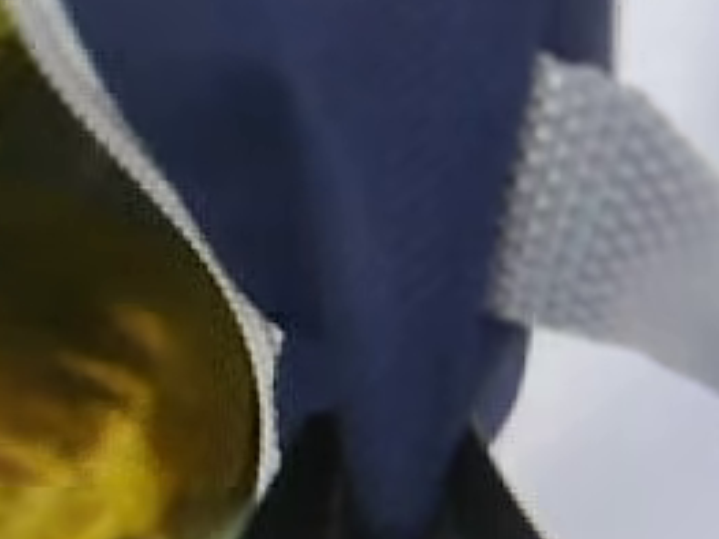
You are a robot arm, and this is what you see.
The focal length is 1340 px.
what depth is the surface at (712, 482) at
Approx. 32.0 centimetres.
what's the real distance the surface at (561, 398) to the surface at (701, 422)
Approx. 3.4 centimetres.
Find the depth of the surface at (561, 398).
Approx. 32.0 centimetres.
